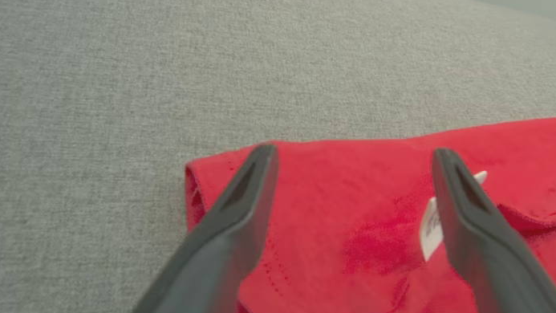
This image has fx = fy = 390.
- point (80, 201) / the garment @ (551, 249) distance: 21.7 cm
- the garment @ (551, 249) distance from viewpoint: 18.3 cm
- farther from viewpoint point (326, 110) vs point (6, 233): point (326, 110)
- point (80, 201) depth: 15.9 cm
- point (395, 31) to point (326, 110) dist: 12.3 cm
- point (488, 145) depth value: 21.4 cm
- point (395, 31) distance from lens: 29.1 cm
